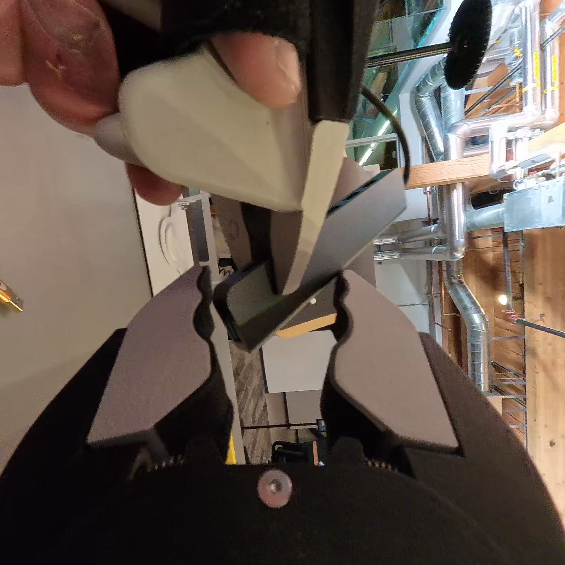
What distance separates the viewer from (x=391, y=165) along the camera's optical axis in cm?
492.6

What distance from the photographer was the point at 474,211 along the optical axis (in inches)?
116.96

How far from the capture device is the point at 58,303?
0.242 meters

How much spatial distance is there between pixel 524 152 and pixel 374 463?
3.386 metres

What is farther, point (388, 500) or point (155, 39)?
point (155, 39)

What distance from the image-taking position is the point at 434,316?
14.921ft

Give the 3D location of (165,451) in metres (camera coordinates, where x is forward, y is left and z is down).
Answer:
(0.062, 0.026, 0.038)

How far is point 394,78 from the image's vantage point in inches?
172.19

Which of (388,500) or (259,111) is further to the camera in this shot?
(259,111)

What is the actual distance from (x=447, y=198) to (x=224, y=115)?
3541mm

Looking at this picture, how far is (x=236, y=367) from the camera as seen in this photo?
135.00 inches

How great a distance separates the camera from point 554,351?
2865 mm

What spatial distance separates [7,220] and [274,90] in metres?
0.246

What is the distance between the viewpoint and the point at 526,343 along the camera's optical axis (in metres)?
2.967

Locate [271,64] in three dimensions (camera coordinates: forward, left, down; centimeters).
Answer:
(6.6, 0.3, -4.9)

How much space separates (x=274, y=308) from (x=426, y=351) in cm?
5.2

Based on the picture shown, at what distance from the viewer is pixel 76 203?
0.279m

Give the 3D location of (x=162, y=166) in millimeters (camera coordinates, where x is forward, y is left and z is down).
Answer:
(65, 28, -26)

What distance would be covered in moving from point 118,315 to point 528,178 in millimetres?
2974

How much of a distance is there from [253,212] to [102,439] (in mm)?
85
